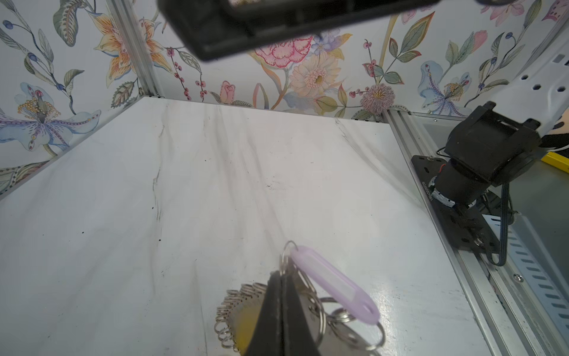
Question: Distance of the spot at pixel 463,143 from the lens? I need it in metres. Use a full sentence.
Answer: Relative to the camera, the spot at pixel 463,143 sits at a depth of 0.281 metres.

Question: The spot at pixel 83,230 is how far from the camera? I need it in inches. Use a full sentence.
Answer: The range from the camera to the spot at pixel 83,230 is 11.6 inches.

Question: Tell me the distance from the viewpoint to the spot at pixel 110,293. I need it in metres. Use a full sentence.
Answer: Seen from the camera, the spot at pixel 110,293 lies at a depth of 0.240 metres.

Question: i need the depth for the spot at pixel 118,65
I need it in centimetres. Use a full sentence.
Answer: The distance from the camera to the spot at pixel 118,65 is 54.2 centimetres.

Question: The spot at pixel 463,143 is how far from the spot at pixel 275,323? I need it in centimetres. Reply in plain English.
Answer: Straight-line distance, the spot at pixel 275,323 to the spot at pixel 463,143: 34.7 centimetres.

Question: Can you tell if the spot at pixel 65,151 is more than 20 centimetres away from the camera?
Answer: Yes

